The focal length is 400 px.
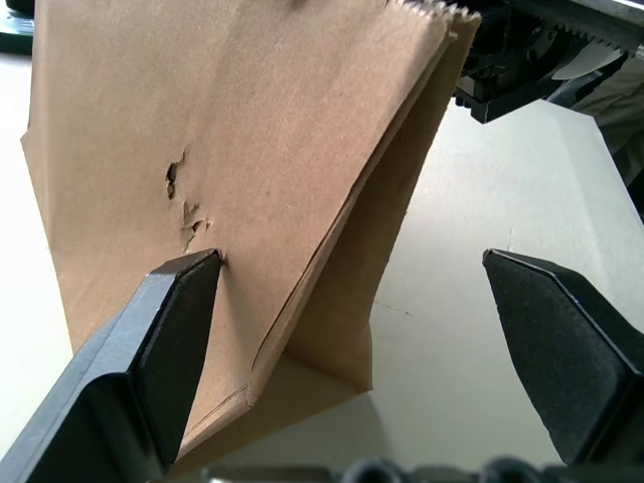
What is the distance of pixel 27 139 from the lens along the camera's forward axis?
0.222m

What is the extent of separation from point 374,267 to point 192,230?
5.3 centimetres

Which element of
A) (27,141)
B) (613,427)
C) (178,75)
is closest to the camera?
(613,427)

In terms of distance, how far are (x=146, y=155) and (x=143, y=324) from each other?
3.07 inches

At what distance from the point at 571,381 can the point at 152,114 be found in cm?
12.9

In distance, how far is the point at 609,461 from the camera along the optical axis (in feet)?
0.205

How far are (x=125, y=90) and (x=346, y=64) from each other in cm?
9.1

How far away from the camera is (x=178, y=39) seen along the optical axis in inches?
4.48

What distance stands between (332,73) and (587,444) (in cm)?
8.2

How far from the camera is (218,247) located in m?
0.105

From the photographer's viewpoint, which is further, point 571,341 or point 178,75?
point 178,75

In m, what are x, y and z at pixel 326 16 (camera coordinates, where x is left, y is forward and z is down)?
(0.000, 0.082, -0.047)

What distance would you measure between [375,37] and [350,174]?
0.025 metres

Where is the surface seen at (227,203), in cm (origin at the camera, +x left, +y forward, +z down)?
(2.6, 10.4, -1.0)

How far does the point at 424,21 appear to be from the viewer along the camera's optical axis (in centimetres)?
6.6

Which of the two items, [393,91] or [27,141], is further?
[27,141]

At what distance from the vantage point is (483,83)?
5.06 inches

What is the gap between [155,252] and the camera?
12.3cm

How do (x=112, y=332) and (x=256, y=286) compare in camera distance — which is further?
(x=256, y=286)

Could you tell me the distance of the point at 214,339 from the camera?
0.102 meters

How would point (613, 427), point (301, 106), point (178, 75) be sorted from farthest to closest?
point (178, 75), point (301, 106), point (613, 427)

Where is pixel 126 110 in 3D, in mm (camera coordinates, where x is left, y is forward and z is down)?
(68, 132, -45)

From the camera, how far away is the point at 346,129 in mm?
78
